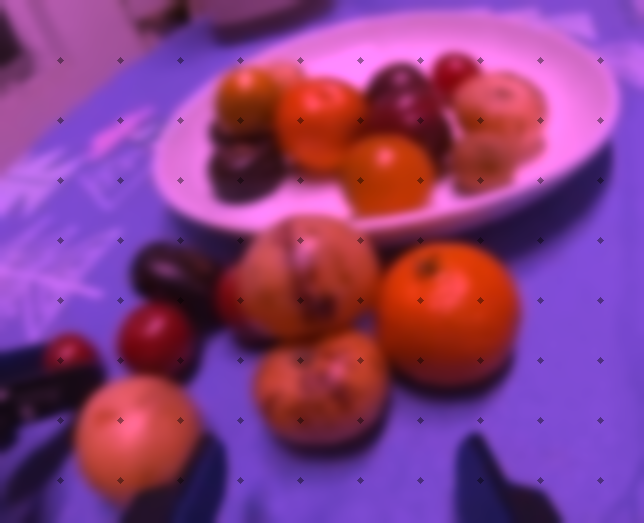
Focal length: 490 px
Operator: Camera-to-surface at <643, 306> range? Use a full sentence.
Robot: The z-distance from the camera to the surface at <643, 306> is 0.150 metres.
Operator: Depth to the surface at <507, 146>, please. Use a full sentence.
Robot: The surface at <507, 146> is at a depth of 0.193 metres.
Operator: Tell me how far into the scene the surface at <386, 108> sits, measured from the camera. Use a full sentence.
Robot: The camera sees the surface at <386, 108> at a depth of 0.212 metres.
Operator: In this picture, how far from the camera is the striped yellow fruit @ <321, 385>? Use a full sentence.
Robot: By my estimate, the striped yellow fruit @ <321, 385> is 0.129 metres from the camera.
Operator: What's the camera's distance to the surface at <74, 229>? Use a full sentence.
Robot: Looking through the camera, the surface at <74, 229> is about 0.307 metres away.
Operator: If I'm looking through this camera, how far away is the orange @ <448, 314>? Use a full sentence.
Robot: The estimated depth of the orange @ <448, 314> from the camera is 0.131 metres.
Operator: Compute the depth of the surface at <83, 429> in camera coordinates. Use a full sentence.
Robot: The z-distance from the camera to the surface at <83, 429> is 0.134 metres.
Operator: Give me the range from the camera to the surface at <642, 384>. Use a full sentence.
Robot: The surface at <642, 384> is at a depth of 0.129 metres.
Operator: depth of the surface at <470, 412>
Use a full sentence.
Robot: The estimated depth of the surface at <470, 412> from the camera is 0.142 metres.
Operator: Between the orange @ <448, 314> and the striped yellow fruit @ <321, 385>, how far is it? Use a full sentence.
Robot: Taking depth into account, the striped yellow fruit @ <321, 385> and the orange @ <448, 314> are 0.040 metres apart.
